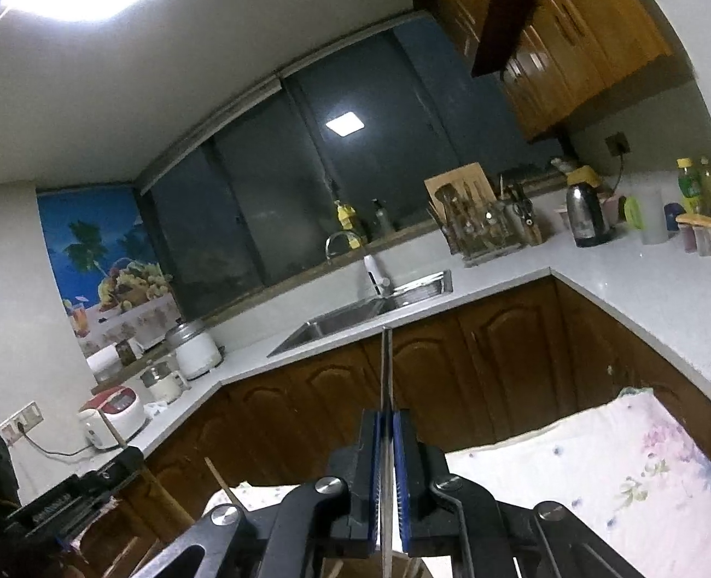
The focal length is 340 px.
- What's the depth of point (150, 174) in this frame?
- 2.04m.
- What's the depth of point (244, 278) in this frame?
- 2.08m.
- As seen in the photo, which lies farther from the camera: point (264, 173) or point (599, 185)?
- Point (264, 173).
